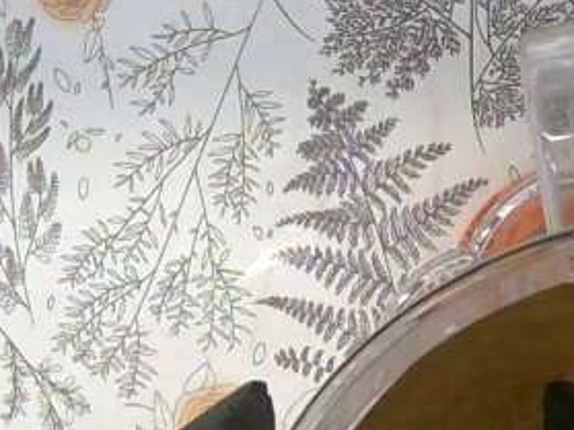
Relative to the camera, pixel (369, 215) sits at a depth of 11.5 inches.
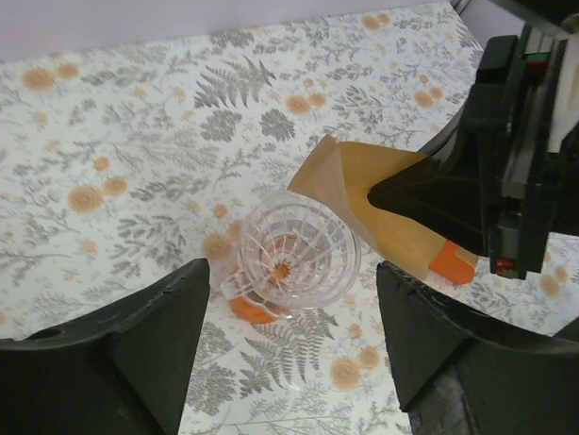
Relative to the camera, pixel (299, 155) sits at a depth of 23.3 inches.
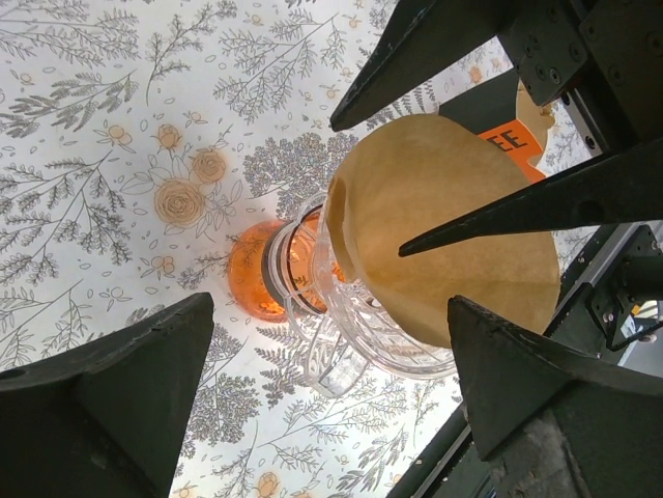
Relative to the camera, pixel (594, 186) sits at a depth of 4.3 inches.
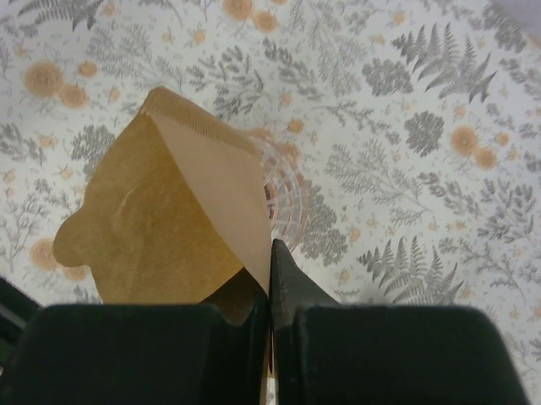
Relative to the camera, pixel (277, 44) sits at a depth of 17.2 inches.
